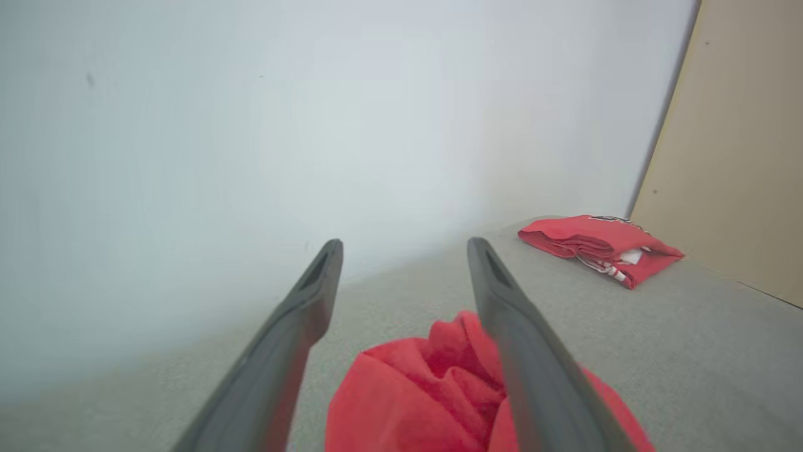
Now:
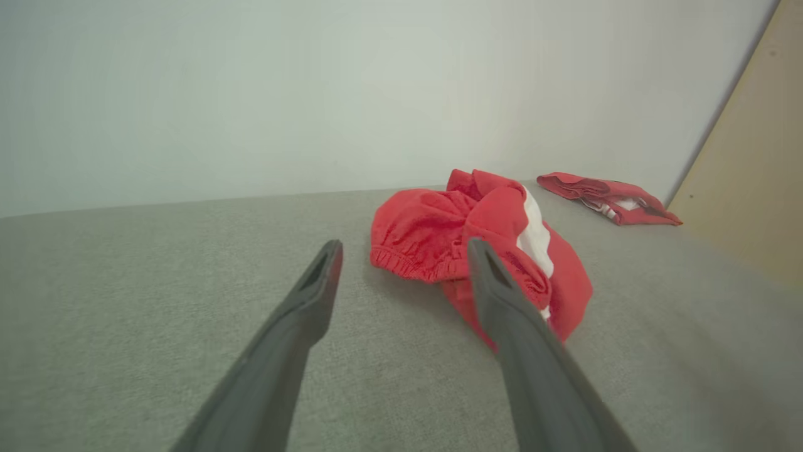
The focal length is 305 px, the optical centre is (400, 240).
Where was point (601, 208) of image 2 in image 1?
[605, 269]
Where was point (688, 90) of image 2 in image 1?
[638, 95]
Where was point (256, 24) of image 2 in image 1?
[131, 112]
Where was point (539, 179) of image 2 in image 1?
[521, 234]
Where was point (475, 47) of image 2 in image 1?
[421, 92]
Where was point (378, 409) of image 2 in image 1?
out of view
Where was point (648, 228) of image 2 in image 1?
[657, 277]
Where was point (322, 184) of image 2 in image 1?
[264, 284]
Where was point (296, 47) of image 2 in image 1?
[194, 131]
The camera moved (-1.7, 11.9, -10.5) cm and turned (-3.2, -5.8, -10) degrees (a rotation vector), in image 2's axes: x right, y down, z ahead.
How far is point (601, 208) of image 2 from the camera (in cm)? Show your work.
Same point in image 1: (605, 269)
Lens distortion: small
Corrected for the turn = (605, 269) rotated by (3.2, 5.8, 10) degrees = (644, 294)
Parallax in y = 294 − 208 = 86 px
Pixels from centre = 294 − 240 = 54 px
Depth = (focal length × move down − pixels from centre × move ahead) / parallax = (305 × 11.9 − 54 × (-10.5)) / 86 = (3629.5 − (-567)) / 86 = 4196.5 / 86 = 48.8 cm
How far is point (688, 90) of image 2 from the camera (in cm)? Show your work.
Same point in image 1: (638, 95)
Lens distortion: too large to triangulate
Depth by eye ≈ 87.8 cm
